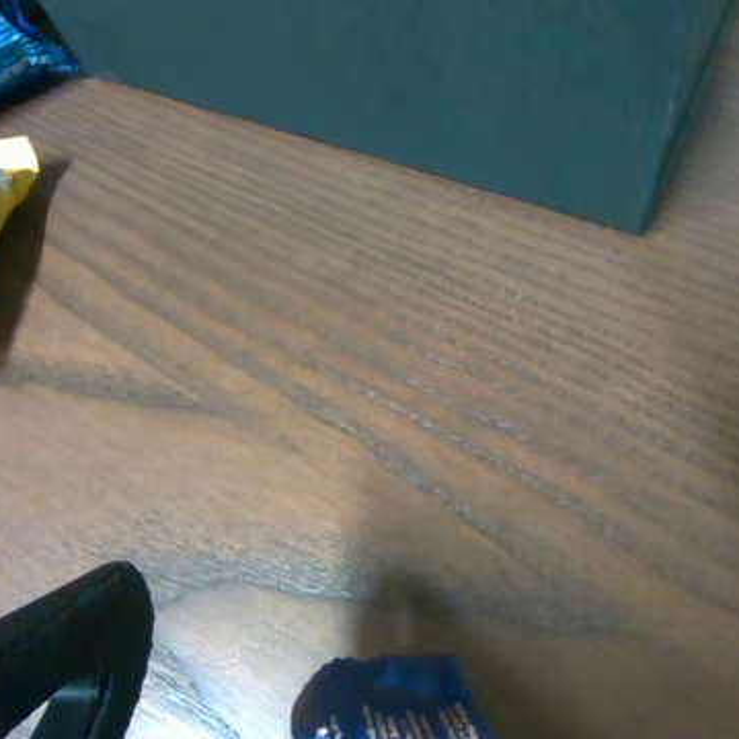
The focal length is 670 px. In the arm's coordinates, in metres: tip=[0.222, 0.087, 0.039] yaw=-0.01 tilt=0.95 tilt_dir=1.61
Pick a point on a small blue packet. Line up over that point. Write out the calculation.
Small blue packet: pixel (386, 696)
Where the gripper would land: (482, 653)
Error right in the image: about -0.016 m
Error up in the image: about -0.009 m
Image right, in the arm's axes = (cos(yaw), sin(yaw)) = (cos(-0.01), sin(-0.01)) = (1.000, -0.010)
Image up, in the arm's axes = (-sin(yaw), cos(yaw)) = (0.010, 1.000)
Move = error right * image right + error up * image up = -0.016 * (1.000, -0.010) + (-0.009) * (0.010, 1.000) = (-0.016, -0.009) m
New position = tip + move = (0.222, 0.087) + (-0.016, -0.009) = (0.206, 0.078) m
Distance to move = sqrt((-0.016)^2 + (-0.009)^2) = 0.018 m
Lined up before the move (within 0.02 m)? 0.018 < 0.02, so yes
